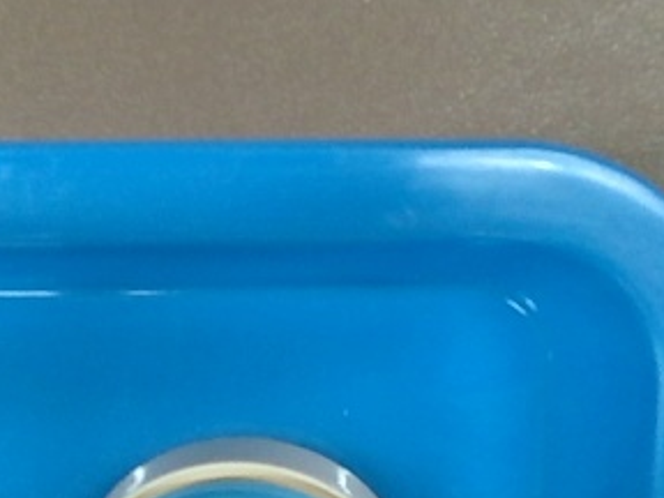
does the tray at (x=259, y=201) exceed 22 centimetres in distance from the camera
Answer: no
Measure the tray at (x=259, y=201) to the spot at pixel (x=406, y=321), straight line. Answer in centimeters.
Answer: about 4.2 centimetres
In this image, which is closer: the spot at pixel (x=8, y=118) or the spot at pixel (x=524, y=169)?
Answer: the spot at pixel (x=524, y=169)
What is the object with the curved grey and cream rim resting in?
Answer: It is in the blue tray.
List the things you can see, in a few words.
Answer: Blue tray, round ring-like object, brown surface.
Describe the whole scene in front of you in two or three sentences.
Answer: A shiny blue tray with a rounded corner and raised rim sits on a brown, speckled surface. At the bottom edge of the view, the top of a round object with a grey and cream rim is partly visible inside the tray.
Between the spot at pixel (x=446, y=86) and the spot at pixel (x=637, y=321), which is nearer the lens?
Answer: the spot at pixel (x=637, y=321)
